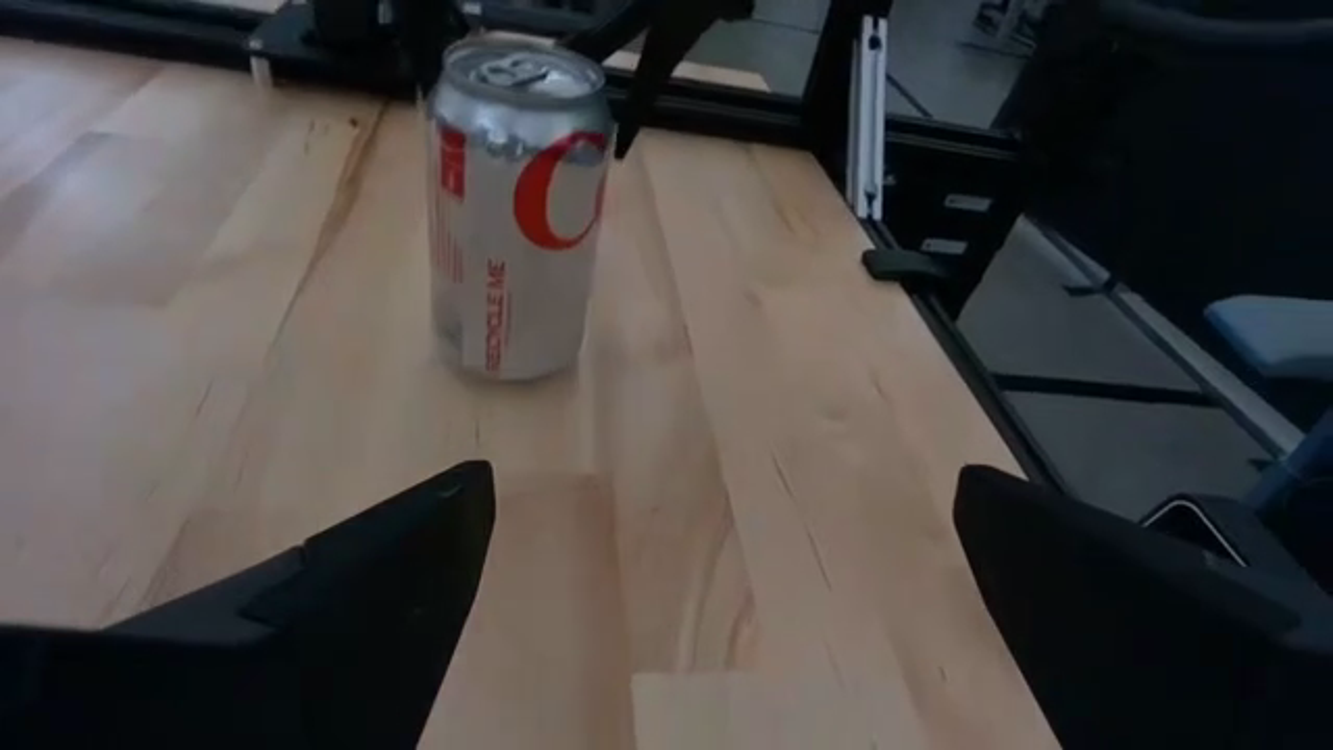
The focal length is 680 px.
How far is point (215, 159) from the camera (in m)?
0.38
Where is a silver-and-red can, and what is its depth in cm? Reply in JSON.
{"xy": [521, 113], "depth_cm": 22.0}
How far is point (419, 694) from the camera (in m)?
0.08
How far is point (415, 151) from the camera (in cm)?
43.1
